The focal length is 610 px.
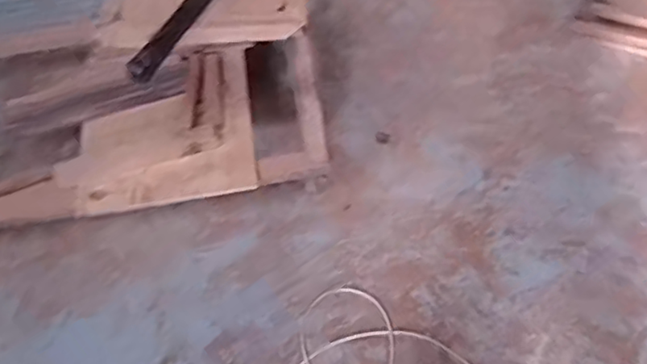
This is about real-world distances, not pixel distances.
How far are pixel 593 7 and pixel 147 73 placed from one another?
1388mm

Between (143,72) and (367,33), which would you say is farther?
(367,33)

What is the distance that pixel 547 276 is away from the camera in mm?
1461

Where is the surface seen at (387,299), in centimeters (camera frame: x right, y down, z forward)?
(16.7, 30.4, 153.3)

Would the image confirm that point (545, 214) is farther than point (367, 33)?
No

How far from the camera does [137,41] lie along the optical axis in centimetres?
103.2

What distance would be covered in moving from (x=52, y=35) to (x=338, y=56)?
35.57 inches

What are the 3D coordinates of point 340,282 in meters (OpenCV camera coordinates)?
(0.045, 0.267, 1.564)

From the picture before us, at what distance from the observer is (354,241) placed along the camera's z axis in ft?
5.276

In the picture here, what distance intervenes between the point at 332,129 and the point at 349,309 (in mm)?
559

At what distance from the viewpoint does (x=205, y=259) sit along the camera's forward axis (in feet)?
5.413

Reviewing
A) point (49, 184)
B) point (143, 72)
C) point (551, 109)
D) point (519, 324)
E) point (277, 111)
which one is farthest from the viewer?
point (277, 111)

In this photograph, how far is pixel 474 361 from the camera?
1385 mm

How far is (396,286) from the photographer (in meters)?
1.544

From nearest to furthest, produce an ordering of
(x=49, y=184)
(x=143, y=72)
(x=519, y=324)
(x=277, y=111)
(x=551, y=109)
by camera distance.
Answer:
(x=143, y=72)
(x=519, y=324)
(x=49, y=184)
(x=551, y=109)
(x=277, y=111)

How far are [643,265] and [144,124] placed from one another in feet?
4.168

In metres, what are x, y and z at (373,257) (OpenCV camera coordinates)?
(0.132, 0.203, 1.578)

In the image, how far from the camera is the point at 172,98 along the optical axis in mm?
1584

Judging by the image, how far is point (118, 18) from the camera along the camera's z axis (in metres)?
1.046

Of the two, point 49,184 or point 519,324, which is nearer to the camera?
point 519,324

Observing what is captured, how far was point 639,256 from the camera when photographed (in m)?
1.462

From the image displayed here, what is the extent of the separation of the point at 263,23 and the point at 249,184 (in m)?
0.613

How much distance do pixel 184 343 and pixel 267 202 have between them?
439 mm
